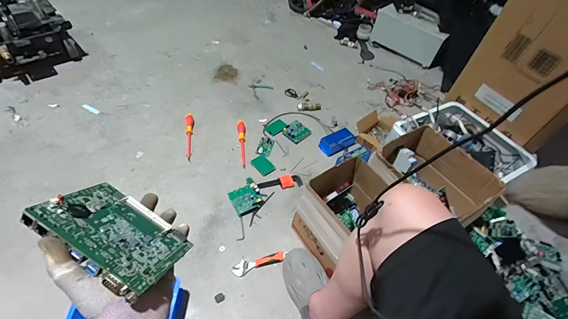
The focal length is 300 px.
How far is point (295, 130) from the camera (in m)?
1.337
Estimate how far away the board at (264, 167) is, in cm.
122.9
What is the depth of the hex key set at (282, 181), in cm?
117.0
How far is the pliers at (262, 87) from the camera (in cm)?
153.5
